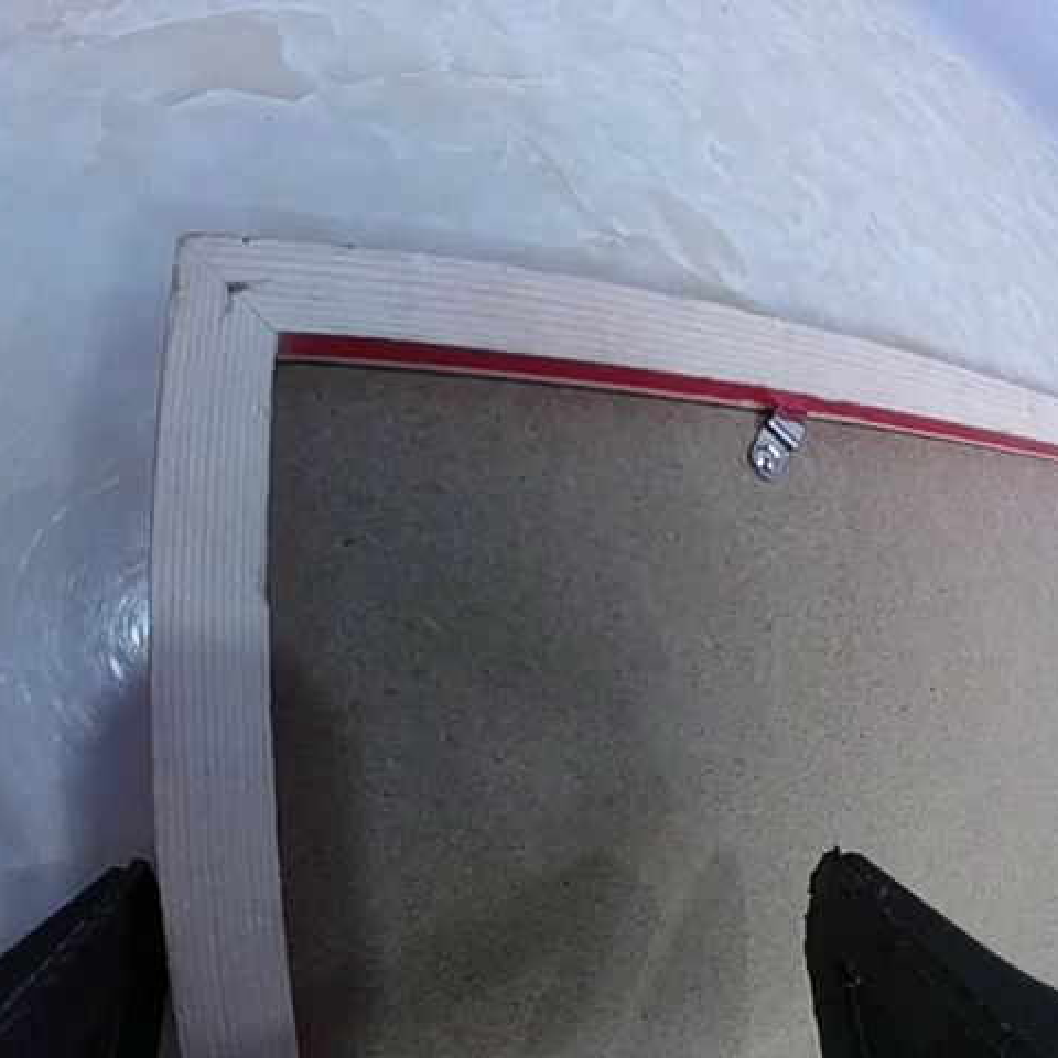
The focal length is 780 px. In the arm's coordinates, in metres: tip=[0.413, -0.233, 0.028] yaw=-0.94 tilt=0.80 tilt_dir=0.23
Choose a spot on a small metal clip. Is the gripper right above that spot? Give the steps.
Small metal clip: pixel (783, 435)
Spot straight below the gripper: (436, 890)
Error right in the image: about 0.075 m
Error up in the image: about 0.083 m
Image right, in the arm's axes = (cos(yaw), sin(yaw)) = (cos(-0.94), sin(-0.94)) = (0.590, -0.808)
Image up, in the arm's axes = (-sin(yaw), cos(yaw)) = (0.808, 0.590)
Move = error right * image right + error up * image up = 0.075 * (0.590, -0.808) + 0.083 * (0.808, 0.590) = (0.111, -0.012) m
Target = tip + move = (0.413, -0.233) + (0.111, -0.012) = (0.524, -0.245) m
Distance to move = sqrt(0.111^2 + (-0.012)^2) = 0.112 m
Lined up (within 0.02 m)? 0.112 >= 0.02, so no
